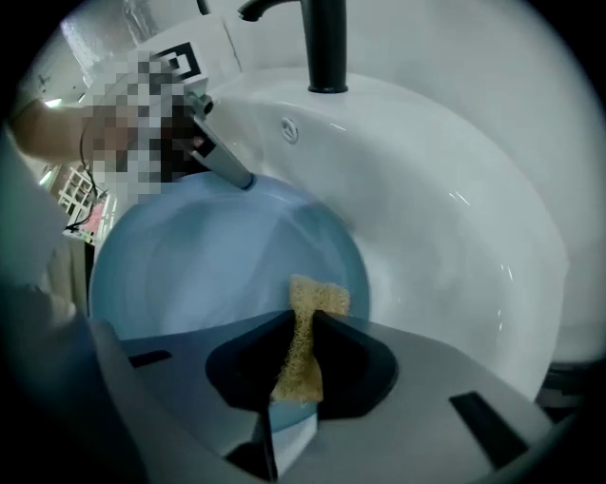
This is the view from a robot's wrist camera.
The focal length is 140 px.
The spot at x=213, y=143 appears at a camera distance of 11.2 cm.
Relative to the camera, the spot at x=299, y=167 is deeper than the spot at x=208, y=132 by 6.2 cm.
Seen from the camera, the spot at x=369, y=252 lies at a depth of 15.1 cm.
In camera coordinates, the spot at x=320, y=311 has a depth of 10.0 cm.
